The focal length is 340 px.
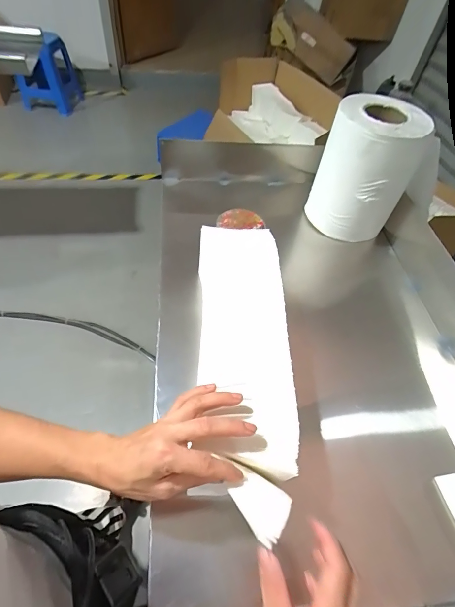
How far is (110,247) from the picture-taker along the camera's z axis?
1.825 meters

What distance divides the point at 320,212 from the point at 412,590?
2.109ft

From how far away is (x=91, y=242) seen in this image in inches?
72.93

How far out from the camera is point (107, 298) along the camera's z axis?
162.6cm

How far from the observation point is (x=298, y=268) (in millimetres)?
849

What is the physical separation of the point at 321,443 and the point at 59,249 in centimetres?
180.7

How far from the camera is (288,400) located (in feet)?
1.247

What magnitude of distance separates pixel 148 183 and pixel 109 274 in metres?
0.855

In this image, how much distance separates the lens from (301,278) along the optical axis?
2.792 feet

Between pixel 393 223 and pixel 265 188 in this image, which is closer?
pixel 393 223

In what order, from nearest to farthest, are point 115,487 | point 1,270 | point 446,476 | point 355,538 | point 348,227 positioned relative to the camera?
point 115,487
point 355,538
point 446,476
point 348,227
point 1,270

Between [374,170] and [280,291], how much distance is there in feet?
1.021

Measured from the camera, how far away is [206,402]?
0.341 metres

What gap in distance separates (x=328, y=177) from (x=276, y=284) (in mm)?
341

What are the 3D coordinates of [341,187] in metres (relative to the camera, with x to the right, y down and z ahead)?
(0.229, -0.231, 0.673)

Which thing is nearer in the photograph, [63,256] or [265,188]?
[265,188]

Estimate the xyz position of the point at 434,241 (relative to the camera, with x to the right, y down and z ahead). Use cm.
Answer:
(42.4, -12.8, 68.9)

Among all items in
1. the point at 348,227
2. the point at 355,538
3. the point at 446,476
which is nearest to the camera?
the point at 355,538

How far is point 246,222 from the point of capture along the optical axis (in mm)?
604

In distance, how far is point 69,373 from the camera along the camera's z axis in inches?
53.68

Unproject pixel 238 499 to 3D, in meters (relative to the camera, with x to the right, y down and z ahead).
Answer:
(0.011, 0.187, 0.322)

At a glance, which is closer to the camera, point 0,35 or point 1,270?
point 0,35

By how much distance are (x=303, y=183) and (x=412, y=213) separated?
0.274 m
